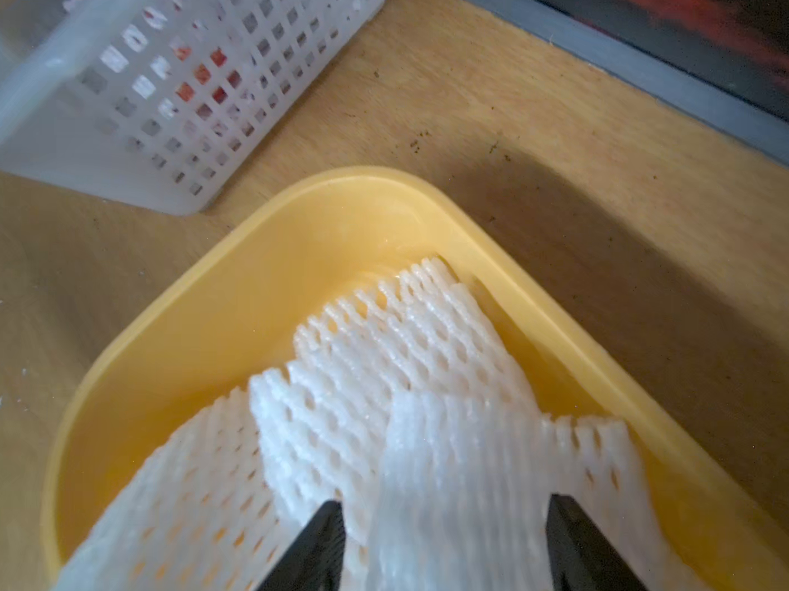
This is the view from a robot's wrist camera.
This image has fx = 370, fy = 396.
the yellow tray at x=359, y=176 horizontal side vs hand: left
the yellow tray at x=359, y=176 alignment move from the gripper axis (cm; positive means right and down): -2.9, -6.7
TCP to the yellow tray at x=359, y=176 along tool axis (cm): 7.5
